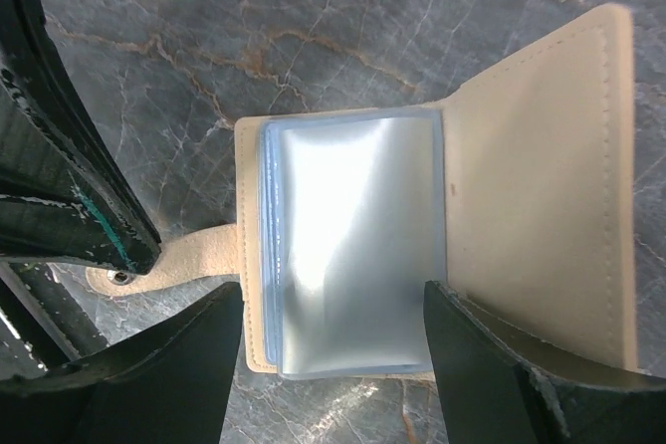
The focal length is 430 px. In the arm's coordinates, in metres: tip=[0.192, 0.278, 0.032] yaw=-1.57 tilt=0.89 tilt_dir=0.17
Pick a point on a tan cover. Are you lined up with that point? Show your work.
Tan cover: pixel (539, 116)
Spot straight below the gripper: (338, 286)
Error right in the picture: about 0.060 m
Error up in the picture: about 0.049 m
Picture right, in the arm's axes = (cos(yaw), sin(yaw)) = (cos(-1.57), sin(-1.57)) = (0.001, -1.000)
Picture up, in the arm's axes = (-sin(yaw), cos(yaw)) = (1.000, 0.001)
Move = error right * picture right + error up * picture up = 0.060 * (0.001, -1.000) + 0.049 * (1.000, 0.001) = (0.049, -0.060) m
New position = tip + move = (0.192, 0.278) + (0.049, -0.060) = (0.241, 0.218) m
Distance to move = sqrt(0.049^2 + (-0.060)^2) = 0.077 m
Lined up (within 0.02 m)? 0.077 >= 0.02, so no
